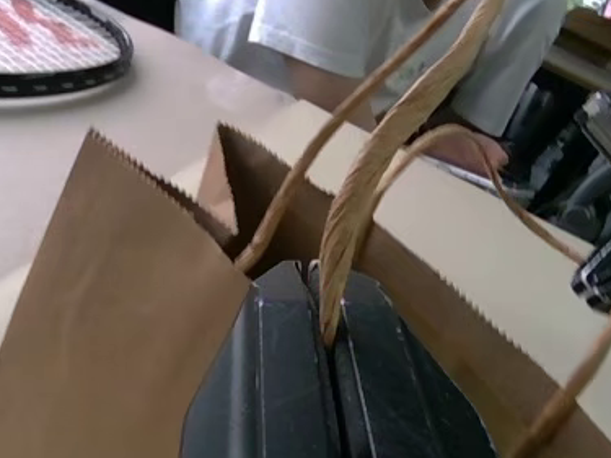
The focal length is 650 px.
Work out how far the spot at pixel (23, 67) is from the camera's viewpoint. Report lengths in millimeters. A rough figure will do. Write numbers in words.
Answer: four hundred ninety-one millimetres
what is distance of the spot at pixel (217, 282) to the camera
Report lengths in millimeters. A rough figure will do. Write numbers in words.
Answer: one hundred twenty-nine millimetres
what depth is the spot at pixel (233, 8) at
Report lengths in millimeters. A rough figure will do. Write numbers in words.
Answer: eight hundred five millimetres
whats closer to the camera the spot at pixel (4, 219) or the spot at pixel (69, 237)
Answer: the spot at pixel (69, 237)
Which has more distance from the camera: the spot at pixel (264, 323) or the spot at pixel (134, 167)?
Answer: the spot at pixel (134, 167)
